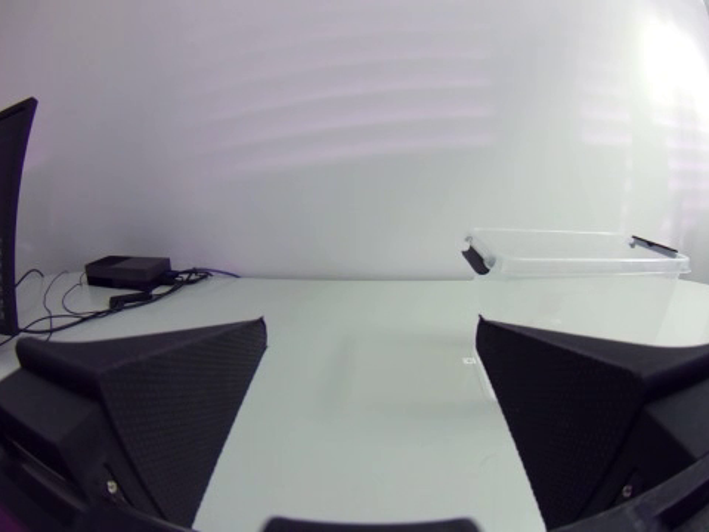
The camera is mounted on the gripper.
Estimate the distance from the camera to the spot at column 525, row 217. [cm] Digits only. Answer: 76.5
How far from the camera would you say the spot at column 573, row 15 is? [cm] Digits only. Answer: 59.3
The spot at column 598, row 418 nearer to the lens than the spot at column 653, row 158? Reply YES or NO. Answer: YES
